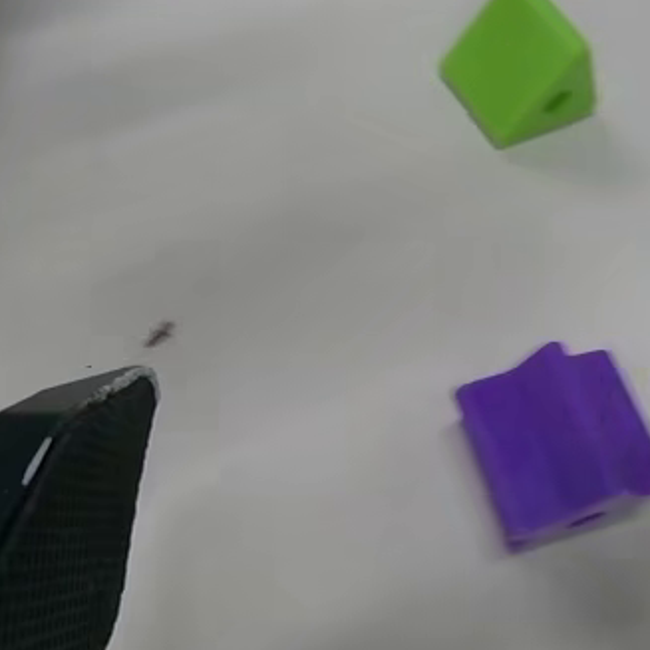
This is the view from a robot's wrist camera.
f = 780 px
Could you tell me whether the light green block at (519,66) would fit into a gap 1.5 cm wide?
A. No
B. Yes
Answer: A. No
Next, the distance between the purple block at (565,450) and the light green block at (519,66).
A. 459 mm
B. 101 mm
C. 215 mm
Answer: B. 101 mm
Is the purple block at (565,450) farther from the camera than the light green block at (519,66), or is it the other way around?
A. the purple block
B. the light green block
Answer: B. the light green block
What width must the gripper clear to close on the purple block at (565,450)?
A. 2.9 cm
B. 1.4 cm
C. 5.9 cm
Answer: A. 2.9 cm
